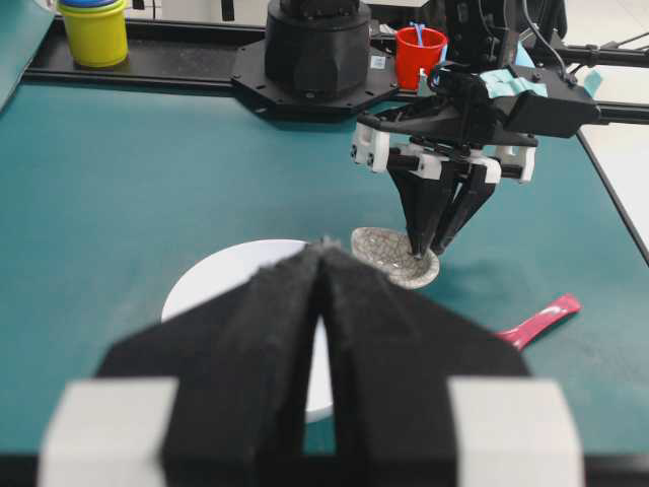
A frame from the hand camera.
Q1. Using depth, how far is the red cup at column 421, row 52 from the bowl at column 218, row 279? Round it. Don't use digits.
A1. thirty-nine centimetres

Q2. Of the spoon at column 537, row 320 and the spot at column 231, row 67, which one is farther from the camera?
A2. the spot at column 231, row 67

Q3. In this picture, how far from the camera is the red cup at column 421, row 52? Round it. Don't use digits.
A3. sixty-eight centimetres

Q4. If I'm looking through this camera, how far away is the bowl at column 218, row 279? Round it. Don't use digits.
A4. forty-one centimetres

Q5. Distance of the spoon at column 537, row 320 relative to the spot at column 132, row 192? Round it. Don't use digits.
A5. thirty-three centimetres

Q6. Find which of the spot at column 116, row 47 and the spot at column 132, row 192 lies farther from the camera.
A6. the spot at column 116, row 47

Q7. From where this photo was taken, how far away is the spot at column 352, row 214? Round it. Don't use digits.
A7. fifty-three centimetres

